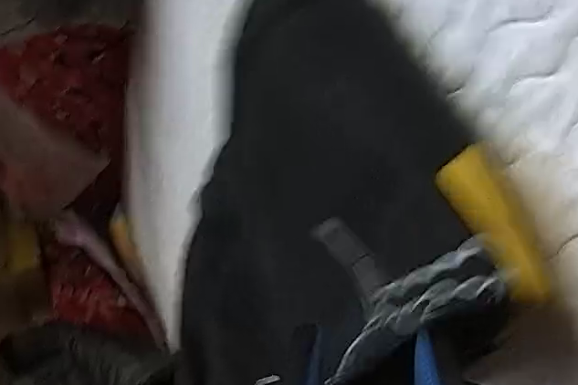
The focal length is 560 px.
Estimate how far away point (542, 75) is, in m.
0.121
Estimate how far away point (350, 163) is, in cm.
14.6
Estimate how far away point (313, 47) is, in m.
0.151
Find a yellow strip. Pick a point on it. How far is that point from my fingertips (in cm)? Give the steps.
Where the fingertips would meet: at (363, 348), depth ≈ 12.9 cm
Yellow strip: at (469, 179), depth ≈ 12.5 cm
Ahead = object depth - fingertip depth = 12.5 - 12.9 = -0.4 cm
Right of the fingertips ≈ 2.4 cm
Down from the fingertips ≈ -4.0 cm
Total distance = √(ahead² + right² + down²) = √((-0.4)² + 2.4² + (-4.0)²) = 4.7 cm
